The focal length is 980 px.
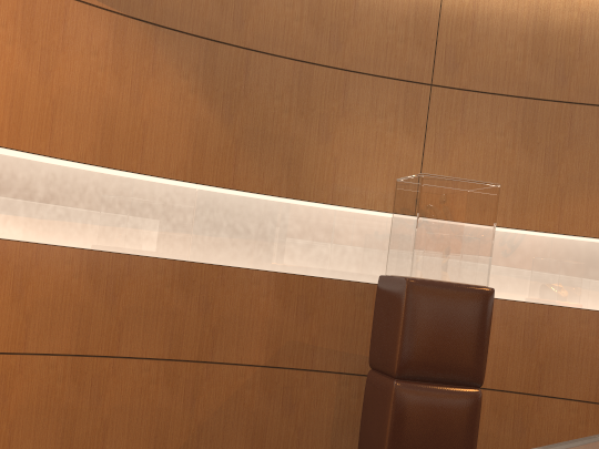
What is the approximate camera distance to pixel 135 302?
193 inches

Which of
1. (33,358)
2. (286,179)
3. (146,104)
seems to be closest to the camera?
(33,358)

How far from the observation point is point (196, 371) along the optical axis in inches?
201

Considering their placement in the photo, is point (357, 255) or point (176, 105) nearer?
point (176, 105)

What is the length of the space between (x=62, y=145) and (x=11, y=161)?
0.28 meters

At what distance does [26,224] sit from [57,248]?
0.66 ft

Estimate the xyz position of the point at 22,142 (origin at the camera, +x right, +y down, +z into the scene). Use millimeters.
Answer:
(-1250, -370, 4425)

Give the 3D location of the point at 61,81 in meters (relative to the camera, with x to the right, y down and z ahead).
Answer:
(-1.11, -0.66, 4.57)

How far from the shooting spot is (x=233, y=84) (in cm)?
518

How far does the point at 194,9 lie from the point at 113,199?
3.51ft

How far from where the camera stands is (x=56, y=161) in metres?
4.57

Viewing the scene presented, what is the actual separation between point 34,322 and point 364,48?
2346mm

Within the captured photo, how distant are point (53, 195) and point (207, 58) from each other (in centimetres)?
112

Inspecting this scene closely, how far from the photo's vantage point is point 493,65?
5642mm

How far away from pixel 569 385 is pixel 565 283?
57cm

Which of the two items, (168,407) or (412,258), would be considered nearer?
(412,258)

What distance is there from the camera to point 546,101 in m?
5.64

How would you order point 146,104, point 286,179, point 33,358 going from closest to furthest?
point 33,358 < point 146,104 < point 286,179

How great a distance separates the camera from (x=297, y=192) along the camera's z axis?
5.36m

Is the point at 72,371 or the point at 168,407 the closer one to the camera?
the point at 72,371

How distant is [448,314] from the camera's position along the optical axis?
4.67 meters

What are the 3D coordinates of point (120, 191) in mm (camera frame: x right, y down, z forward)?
(-881, -163, 4823)

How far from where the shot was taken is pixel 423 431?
4.63m
